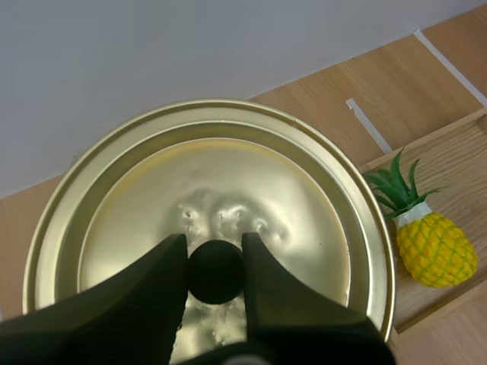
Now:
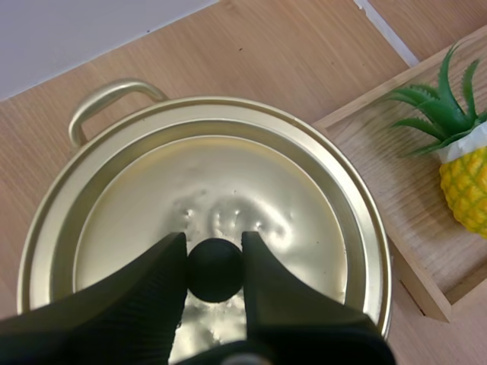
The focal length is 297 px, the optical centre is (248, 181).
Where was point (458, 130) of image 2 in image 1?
[404, 206]
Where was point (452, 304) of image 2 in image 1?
[398, 333]
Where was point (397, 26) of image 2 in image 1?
[377, 123]
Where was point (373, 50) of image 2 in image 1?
[358, 140]
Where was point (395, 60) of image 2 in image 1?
[374, 148]
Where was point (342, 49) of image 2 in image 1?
[335, 138]
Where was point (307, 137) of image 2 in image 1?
moved
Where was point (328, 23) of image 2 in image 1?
[326, 118]
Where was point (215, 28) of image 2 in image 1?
hidden
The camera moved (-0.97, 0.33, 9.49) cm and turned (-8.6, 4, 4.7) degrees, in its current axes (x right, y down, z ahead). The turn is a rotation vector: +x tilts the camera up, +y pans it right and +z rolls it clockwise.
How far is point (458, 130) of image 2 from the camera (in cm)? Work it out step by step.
Match in image 1: (404, 206)
Lens distortion: small
Without the rotation = (404, 206) rotated by (8.6, -4, -4.7) degrees = (378, 150)
Parallax in x = 378 - 458 = -80 px
Pixels from centre = 378 - 248 = 130 px
Depth = (focal length * move right - pixels from centre * move ahead) / parallax = (297 * (-0.97) - 130 * 9.49) / (-80) = (-288.09 - 1233.7) / (-80) = -1521.79 / (-80) = 19.0 cm
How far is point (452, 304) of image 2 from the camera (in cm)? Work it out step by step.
Match in image 1: (398, 333)
Lens distortion: small
Without the rotation = (398, 333) rotated by (8.6, -4, -4.7) degrees = (374, 266)
Parallax in x = 374 - 452 = -78 px
Pixels from centre = 374 - 248 = 126 px
Depth = (focal length * move right - pixels from centre * move ahead) / parallax = (297 * (-0.97) - 126 * 9.49) / (-78) = (-288.09 - 1195.74) / (-78) = -1483.83 / (-78) = 19.0 cm
